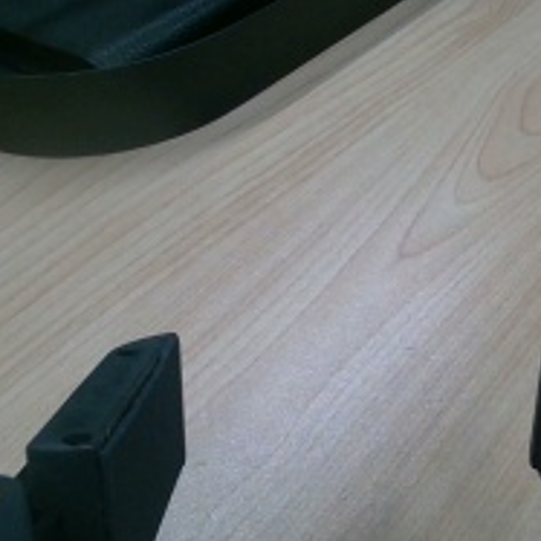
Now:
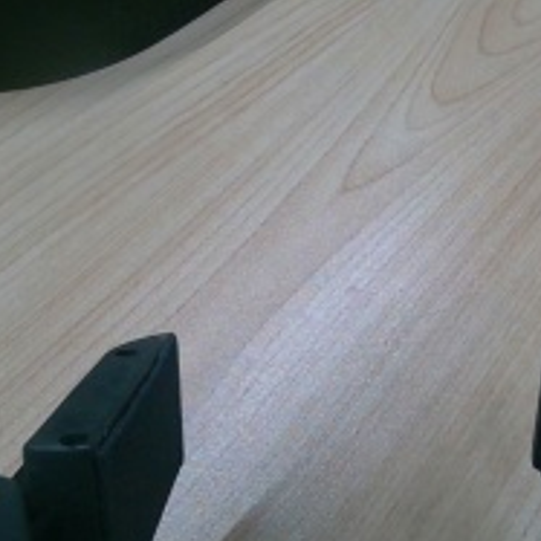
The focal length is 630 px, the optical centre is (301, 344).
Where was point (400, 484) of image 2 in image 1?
[457, 529]
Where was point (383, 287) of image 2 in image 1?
[437, 348]
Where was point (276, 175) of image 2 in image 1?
[337, 240]
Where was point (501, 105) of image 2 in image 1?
out of view
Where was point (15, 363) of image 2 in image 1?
hidden
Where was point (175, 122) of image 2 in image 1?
[244, 189]
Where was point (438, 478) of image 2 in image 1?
[491, 525]
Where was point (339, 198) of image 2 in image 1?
[396, 264]
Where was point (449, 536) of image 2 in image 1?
out of view
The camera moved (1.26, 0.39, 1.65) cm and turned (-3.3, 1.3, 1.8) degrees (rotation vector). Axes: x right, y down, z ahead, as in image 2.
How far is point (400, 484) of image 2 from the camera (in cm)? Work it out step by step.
Same point in image 1: (457, 529)
Lens distortion: small
Without the rotation = (457, 529) rotated by (3.3, -1.3, -1.8) degrees = (445, 485)
Disparity in x = 445 − 400 = 45 px
Pixels from centre = 445 − 301 = 144 px
Depth = (focal length × move right − pixels from centre × move ahead) ÷ disparity = (630 × 1.26 − 144 × 1.65) ÷ 45 = (793.8 − 237.6) ÷ 45 = 556.2 ÷ 45 = 12.4 cm
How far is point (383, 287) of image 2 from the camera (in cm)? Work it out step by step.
Same point in image 1: (437, 348)
Lens distortion: small
Without the rotation = (437, 348) rotated by (3.3, -1.3, -1.8) degrees = (422, 308)
Disparity in x = 422 − 383 = 39 px
Pixels from centre = 422 − 301 = 121 px
Depth = (focal length × move right − pixels from centre × move ahead) ÷ disparity = (630 × 1.26 − 121 × 1.65) ÷ 39 = (793.8 − 199.65) ÷ 39 = 594.15 ÷ 39 = 15.2 cm
